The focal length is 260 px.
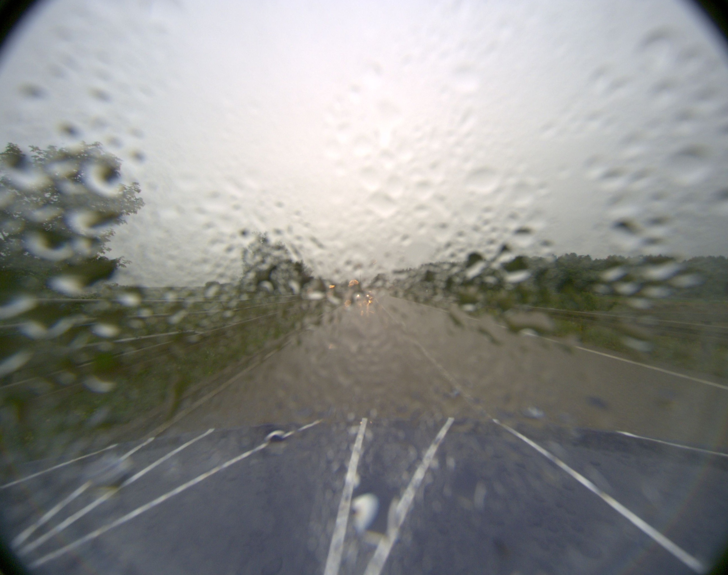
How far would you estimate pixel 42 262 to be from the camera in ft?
26.6

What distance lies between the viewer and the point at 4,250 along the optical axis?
7192 millimetres

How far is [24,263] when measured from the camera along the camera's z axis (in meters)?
7.52

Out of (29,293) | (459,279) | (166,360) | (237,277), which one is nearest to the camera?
(166,360)

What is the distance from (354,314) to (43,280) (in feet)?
41.3

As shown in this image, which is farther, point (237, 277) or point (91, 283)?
point (237, 277)

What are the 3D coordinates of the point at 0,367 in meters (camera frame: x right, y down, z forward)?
(-7.01, 1.47, 4.91)

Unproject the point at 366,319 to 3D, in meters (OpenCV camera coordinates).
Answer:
(0.06, 1.59, 14.20)

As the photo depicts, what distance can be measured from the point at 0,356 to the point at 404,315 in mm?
13838

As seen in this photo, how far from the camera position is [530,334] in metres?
8.53

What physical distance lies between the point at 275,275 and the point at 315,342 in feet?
61.3

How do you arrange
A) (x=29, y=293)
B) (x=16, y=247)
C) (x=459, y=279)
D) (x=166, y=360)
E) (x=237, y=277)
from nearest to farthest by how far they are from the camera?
1. (x=166, y=360)
2. (x=29, y=293)
3. (x=16, y=247)
4. (x=237, y=277)
5. (x=459, y=279)

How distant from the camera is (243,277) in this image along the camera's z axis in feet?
83.3

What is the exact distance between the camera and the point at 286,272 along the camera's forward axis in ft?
85.3

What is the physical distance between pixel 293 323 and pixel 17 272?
7838mm

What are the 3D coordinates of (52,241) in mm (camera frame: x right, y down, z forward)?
(-9793, -1543, 7994)

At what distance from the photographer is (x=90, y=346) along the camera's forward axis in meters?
6.35

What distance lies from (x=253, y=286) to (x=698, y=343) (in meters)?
26.7

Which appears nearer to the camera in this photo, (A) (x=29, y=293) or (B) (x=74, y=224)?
(A) (x=29, y=293)

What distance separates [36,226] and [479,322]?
16288 millimetres

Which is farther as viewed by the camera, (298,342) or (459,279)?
(459,279)

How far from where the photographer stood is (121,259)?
32.4ft

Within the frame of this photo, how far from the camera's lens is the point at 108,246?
8913 mm
